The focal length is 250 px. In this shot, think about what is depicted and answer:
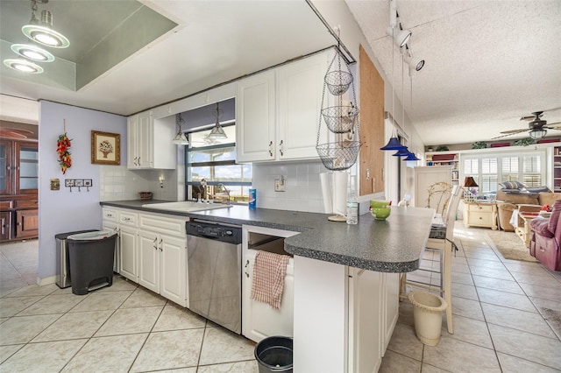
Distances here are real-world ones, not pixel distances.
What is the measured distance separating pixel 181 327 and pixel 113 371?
1.73ft

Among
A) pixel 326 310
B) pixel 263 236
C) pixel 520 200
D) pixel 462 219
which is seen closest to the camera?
pixel 326 310

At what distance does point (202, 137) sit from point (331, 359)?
2998 mm

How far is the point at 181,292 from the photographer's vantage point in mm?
2242

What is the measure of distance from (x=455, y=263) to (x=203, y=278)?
11.9ft

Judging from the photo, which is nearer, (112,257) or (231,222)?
(231,222)

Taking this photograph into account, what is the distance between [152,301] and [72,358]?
0.81 metres

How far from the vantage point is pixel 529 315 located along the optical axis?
87.8 inches

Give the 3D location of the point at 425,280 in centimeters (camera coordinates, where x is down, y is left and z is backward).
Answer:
(116, -179, -305)

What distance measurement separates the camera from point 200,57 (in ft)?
6.53

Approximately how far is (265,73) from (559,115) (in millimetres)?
6161

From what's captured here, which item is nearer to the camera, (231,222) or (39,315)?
(231,222)

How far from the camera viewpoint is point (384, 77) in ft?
9.80

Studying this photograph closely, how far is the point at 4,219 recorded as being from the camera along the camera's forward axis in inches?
190

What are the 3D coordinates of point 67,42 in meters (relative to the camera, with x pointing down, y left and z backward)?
(-0.98, 1.44, -1.67)

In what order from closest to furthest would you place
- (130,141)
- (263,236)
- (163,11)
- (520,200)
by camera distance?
1. (163,11)
2. (263,236)
3. (130,141)
4. (520,200)

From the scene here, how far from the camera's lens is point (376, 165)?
2.61m

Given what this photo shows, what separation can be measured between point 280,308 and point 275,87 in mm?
1706

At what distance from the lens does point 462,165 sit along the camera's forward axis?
7922mm

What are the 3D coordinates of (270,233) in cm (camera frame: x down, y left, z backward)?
(32, 7, -170)

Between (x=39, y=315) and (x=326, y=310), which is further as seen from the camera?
(x=39, y=315)

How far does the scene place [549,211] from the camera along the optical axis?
15.1 feet

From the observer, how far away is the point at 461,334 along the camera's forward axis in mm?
1977
